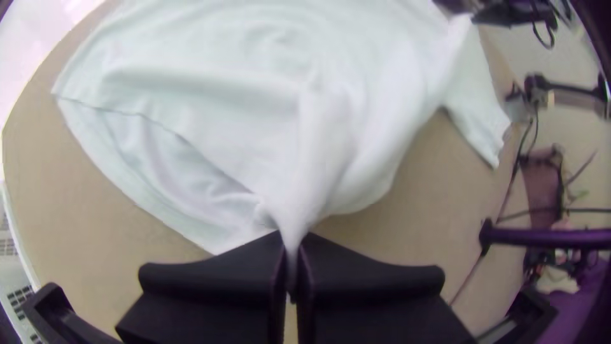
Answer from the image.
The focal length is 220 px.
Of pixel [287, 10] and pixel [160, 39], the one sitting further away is pixel [287, 10].
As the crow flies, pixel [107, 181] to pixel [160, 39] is 17.3 cm.
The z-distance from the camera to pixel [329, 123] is 19.7 cm.
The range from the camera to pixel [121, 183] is 16.9 cm.
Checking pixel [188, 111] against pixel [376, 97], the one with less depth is pixel [188, 111].
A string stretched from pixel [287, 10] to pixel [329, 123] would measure 16.8 cm.
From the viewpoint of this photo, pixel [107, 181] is 16.6 cm away.
